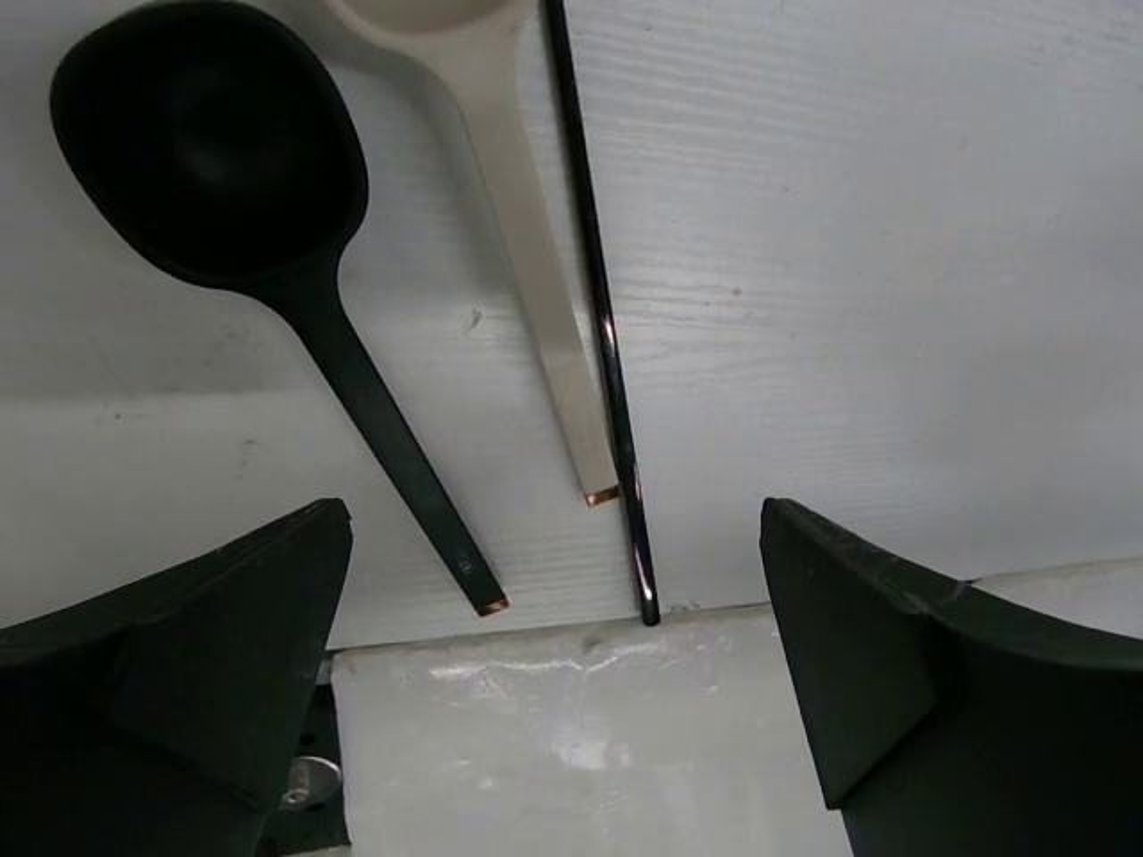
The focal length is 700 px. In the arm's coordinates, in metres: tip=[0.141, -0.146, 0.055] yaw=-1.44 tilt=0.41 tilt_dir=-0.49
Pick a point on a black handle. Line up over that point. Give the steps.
Black handle: at (315, 316)
Spot straight below the gripper: (509, 404)
Offset right in the picture ≈ -0.041 m
Offset up in the picture ≈ 0.039 m
Picture right, in the arm's axes = (cos(yaw), sin(yaw)) = (cos(-1.44), sin(-1.44)) = (0.130, -0.991)
Picture up, in the arm's axes = (-sin(yaw), cos(yaw)) = (0.991, 0.130)
Move = offset right × picture right + offset up × picture up = -0.041 × (0.130, -0.991) + 0.039 × (0.991, 0.130) = (0.033, 0.046) m
Goal = tip + move = (0.141, -0.146) + (0.033, 0.046) = (0.174, -0.100) m
Distance to move = √(0.033² + 0.046²) = 0.057 m
Lined up already (within 0.02 m)? 0.057 ≥ 0.02, so no
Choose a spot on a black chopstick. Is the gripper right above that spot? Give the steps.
Black chopstick: at (581, 161)
Spot straight below the gripper: (509, 404)
Offset right in the picture ≈ 0.019 m
Offset up in the picture ≈ 0.062 m
Picture right, in the arm's axes = (cos(yaw), sin(yaw)) = (cos(-1.44), sin(-1.44)) = (0.130, -0.991)
Picture up, in the arm's axes = (-sin(yaw), cos(yaw)) = (0.991, 0.130)
Move = offset right × picture right + offset up × picture up = 0.019 × (0.130, -0.991) + 0.062 × (0.991, 0.130) = (0.064, -0.011) m
Goal = tip + move = (0.141, -0.146) + (0.064, -0.011) = (0.205, -0.157) m
Distance to move = √(0.064² + (-0.011)²) = 0.065 m
Lined up (within 0.02 m)? 0.065 ≥ 0.02, so no
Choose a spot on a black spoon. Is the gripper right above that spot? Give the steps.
Black spoon: at (204, 125)
Spot straight below the gripper: (509, 404)
Offset right in the picture ≈ -0.054 m
Offset up in the picture ≈ 0.075 m
Picture right, in the arm's axes = (cos(yaw), sin(yaw)) = (cos(-1.44), sin(-1.44)) = (0.130, -0.991)
Picture up, in the arm's axes = (-sin(yaw), cos(yaw)) = (0.991, 0.130)
Move = offset right × picture right + offset up × picture up = -0.054 × (0.130, -0.991) + 0.075 × (0.991, 0.130) = (0.067, 0.063) m
Goal = tip + move = (0.141, -0.146) + (0.067, 0.063) = (0.208, -0.083) m
Distance to move = √(0.067² + 0.063²) = 0.092 m
Lined up (within 0.02 m)? 0.092 ≥ 0.02, so no
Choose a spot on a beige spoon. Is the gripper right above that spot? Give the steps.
Beige spoon: at (461, 40)
Spot straight below the gripper: (509, 404)
Offset right in the picture ≈ -0.008 m
Offset up in the picture ≈ 0.088 m
Picture right, in the arm's axes = (cos(yaw), sin(yaw)) = (cos(-1.44), sin(-1.44)) = (0.130, -0.991)
Picture up, in the arm's axes = (-sin(yaw), cos(yaw)) = (0.991, 0.130)
Move = offset right × picture right + offset up × picture up = -0.008 × (0.130, -0.991) + 0.088 × (0.991, 0.130) = (0.086, 0.019) m
Goal = tip + move = (0.141, -0.146) + (0.086, 0.019) = (0.227, -0.127) m
Distance to move = √(0.086² + 0.019²) = 0.088 m
Lined up (within 0.02 m)? 0.088 ≥ 0.02, so no
